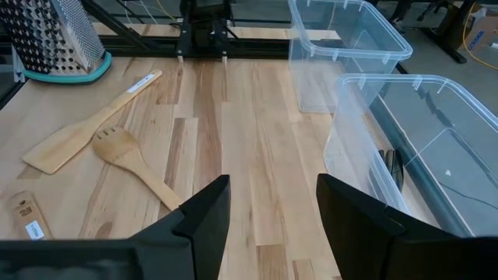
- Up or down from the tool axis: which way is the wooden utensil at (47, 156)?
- Shift down.
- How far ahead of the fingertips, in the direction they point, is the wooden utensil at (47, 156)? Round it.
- 27 centimeters ahead.
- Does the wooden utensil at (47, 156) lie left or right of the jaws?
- Hmm, left.
